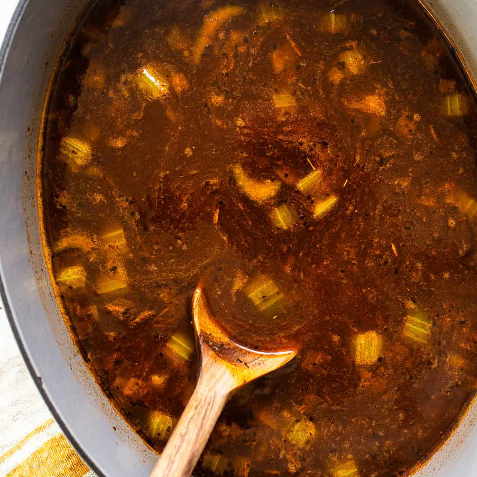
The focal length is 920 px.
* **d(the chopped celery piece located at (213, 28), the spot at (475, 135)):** 12.9 cm
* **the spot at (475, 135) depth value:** 41.8 cm
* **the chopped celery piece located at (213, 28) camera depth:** 41.4 cm
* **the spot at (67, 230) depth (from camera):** 42.4 cm
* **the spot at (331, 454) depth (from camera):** 42.5 cm
